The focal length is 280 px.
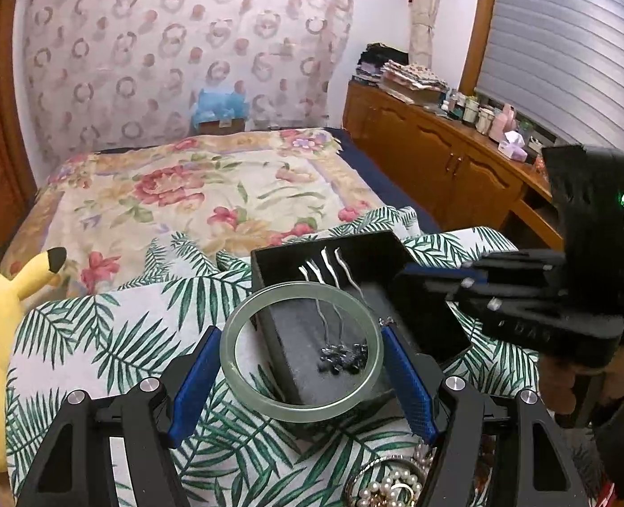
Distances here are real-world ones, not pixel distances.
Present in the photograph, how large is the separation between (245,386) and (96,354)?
0.173 meters

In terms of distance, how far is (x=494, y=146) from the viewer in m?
1.104

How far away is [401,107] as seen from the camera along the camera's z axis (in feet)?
4.859

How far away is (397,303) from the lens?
24.4cm

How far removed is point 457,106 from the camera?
1406 millimetres

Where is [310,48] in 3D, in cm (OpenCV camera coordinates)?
(0.3, -142.6, 153.3)

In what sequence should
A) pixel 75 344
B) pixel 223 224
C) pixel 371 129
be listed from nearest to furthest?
pixel 75 344
pixel 223 224
pixel 371 129

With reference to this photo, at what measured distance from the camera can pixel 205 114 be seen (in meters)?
1.548

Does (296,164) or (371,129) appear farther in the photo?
(371,129)

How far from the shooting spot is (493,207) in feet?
3.550

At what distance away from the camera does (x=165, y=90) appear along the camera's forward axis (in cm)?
137.6

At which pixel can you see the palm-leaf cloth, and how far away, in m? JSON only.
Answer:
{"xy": [123, 338], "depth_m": 0.183}

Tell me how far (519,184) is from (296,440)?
128.2cm

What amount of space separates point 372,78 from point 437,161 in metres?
0.882

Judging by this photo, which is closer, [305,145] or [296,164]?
[296,164]

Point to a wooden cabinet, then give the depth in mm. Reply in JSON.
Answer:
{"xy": [437, 155], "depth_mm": 1327}

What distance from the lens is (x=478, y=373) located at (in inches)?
8.25

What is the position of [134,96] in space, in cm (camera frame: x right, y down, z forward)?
(-113.0, -102.3, 129.0)

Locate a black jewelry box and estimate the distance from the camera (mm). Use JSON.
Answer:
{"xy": [329, 242], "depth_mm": 222}

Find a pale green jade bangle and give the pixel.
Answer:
[231, 357]

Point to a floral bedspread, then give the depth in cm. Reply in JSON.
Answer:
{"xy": [213, 192], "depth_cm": 85.1}

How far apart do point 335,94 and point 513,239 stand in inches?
64.12
